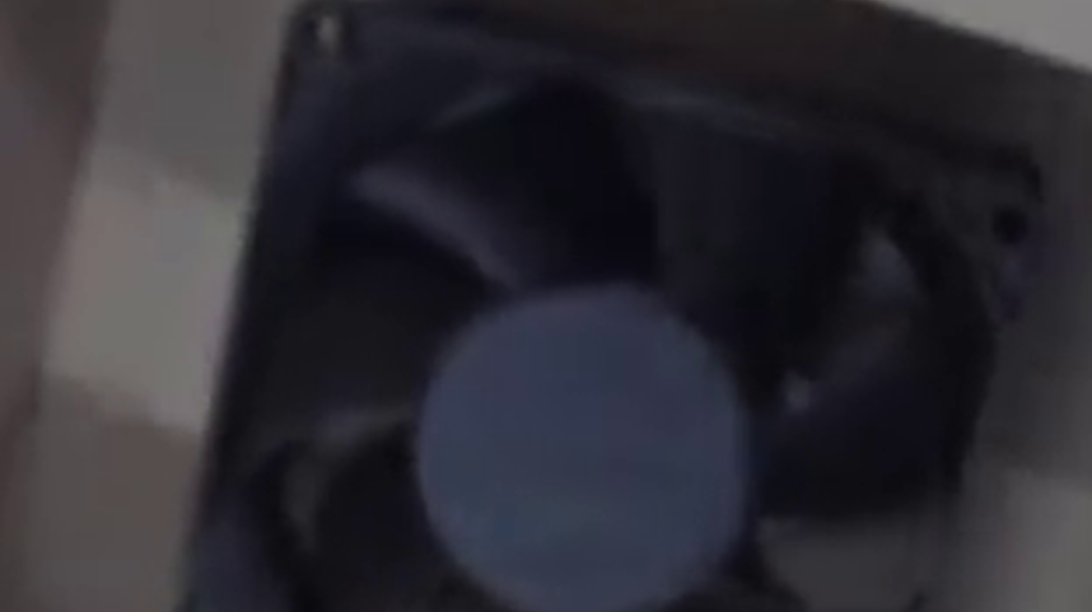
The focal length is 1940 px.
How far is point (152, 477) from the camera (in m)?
0.283
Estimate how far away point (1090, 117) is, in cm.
24.3
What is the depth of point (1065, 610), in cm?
25.5
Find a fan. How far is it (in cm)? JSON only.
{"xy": [610, 358], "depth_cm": 23.7}
